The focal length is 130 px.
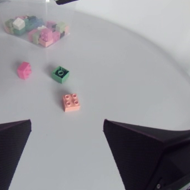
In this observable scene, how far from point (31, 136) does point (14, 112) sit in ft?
0.21

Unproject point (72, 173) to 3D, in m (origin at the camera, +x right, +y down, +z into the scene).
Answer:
(-0.034, 0.144, 0.197)

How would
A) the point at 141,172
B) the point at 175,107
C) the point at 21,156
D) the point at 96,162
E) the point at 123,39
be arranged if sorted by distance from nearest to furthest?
the point at 141,172 → the point at 21,156 → the point at 96,162 → the point at 175,107 → the point at 123,39

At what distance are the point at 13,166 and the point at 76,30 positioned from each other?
495mm

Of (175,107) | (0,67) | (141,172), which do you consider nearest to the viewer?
(141,172)

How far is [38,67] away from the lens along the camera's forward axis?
30.7cm

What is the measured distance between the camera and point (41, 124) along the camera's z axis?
0.23m

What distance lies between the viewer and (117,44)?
0.46 m

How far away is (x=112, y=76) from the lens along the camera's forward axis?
1.159 ft

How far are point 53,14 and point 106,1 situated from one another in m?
0.40

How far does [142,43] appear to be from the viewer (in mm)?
532

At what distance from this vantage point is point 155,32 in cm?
54.9

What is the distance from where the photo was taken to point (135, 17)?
534 millimetres

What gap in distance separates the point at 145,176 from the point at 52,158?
0.20 metres

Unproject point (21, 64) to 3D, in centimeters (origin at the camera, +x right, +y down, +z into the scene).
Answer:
(-17.4, -7.5, 26.2)

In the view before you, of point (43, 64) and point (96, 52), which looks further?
point (96, 52)

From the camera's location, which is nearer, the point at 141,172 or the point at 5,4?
the point at 141,172

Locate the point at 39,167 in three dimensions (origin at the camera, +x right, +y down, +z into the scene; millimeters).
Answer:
(-92, 134, 186)

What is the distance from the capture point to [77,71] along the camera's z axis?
0.33 m

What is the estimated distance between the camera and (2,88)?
9.65 inches

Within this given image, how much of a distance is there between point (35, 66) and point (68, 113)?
0.528ft

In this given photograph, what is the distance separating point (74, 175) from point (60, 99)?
0.17 metres

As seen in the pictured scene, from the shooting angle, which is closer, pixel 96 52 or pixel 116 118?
pixel 116 118
